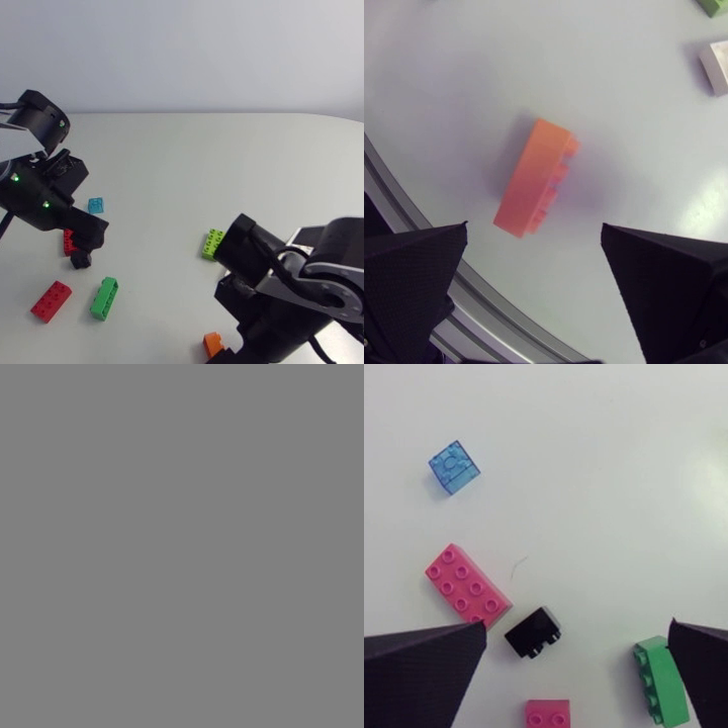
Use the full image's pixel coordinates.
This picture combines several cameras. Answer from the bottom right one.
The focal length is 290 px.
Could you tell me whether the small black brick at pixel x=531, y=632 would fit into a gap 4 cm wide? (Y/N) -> Y
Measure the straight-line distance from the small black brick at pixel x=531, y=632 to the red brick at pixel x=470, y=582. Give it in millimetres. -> 56 mm
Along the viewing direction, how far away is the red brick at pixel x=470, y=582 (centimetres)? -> I'd estimate 19.3 cm.
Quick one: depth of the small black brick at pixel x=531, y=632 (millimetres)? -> Depth: 177 mm.
